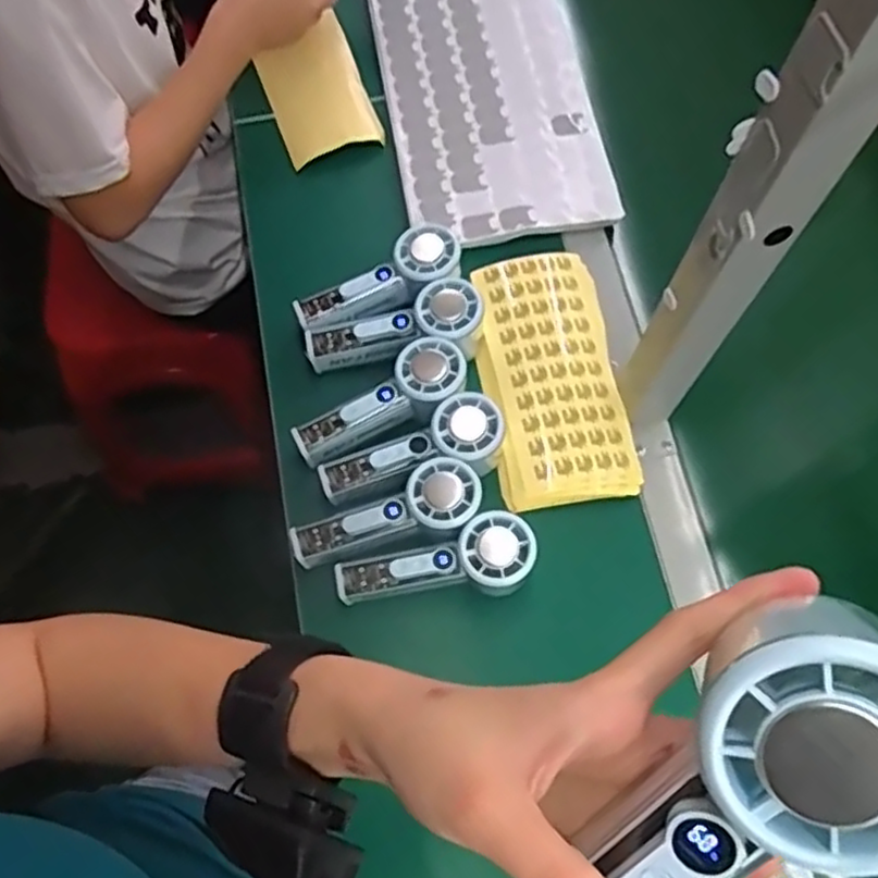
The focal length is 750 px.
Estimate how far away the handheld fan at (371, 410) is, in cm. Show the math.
Endpoints: (305, 461), (460, 349)
True size ≈ 16.1 cm
Size in pixels = √((460 − 305)² + (461 − 349)²) = 191 px
Distance = focal length × true size / size in pixels = 750 × 16.1 / 191 = 63.2 cm
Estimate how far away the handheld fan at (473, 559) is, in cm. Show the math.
Endpoints: (335, 566), (538, 553)
True size ≈ 15.6 cm
Size in pixels = √((538 − 335)² + (566 − 553)²) = 203 px
Distance = focal length × true size / size in pixels = 750 × 15.6 / 203 = 57.6 cm
